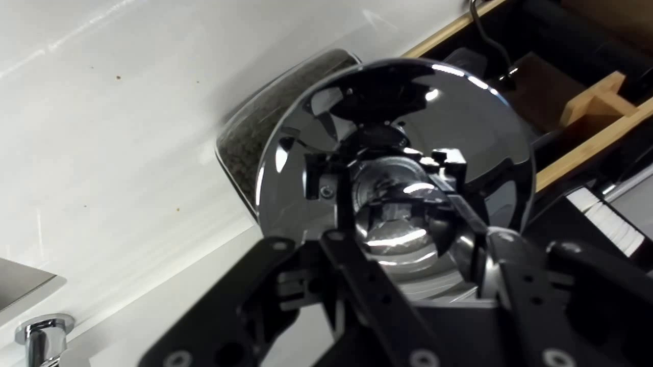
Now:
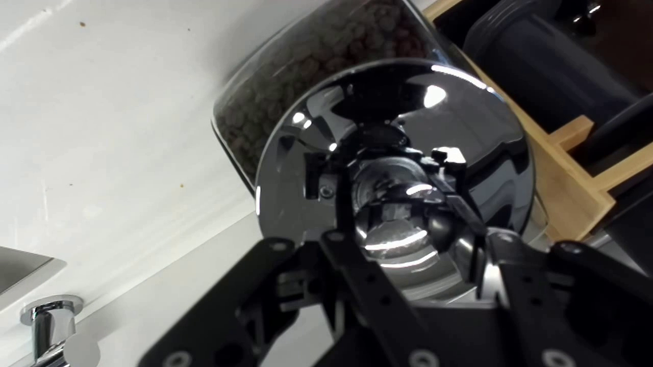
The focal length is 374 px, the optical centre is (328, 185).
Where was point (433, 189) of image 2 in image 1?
moved
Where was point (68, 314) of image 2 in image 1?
[61, 333]
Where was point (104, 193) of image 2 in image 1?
[111, 215]
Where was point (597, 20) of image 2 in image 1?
[515, 80]
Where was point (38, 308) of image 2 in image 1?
[32, 326]
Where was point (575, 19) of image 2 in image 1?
[500, 78]
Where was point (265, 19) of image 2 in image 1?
[256, 75]
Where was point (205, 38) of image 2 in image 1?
[209, 89]
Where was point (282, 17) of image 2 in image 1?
[269, 74]
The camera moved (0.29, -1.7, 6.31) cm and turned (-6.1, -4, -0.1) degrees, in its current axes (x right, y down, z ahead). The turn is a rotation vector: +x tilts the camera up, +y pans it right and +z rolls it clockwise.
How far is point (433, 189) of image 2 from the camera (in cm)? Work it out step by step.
Same point in image 1: it moved, so can't triangulate
Depth by eye ≈ 15.4 cm
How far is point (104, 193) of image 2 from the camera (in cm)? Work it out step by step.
Same point in image 1: (111, 215)
Lens distortion: small
Without the rotation = (111, 215) rotated by (6.1, 4, 0.1) degrees = (145, 174)
Parallax in x = 145 - 104 = 41 px
Pixels from centre = 145 - 328 = -183 px
Depth = (focal length · move right - pixels from centre · move ahead) / parallax = (374 · 0.29 - (-183) · 6.31) / 41 = (108.46 - (-1154.73)) / 41 = 1263.19 / 41 = 30.8 cm
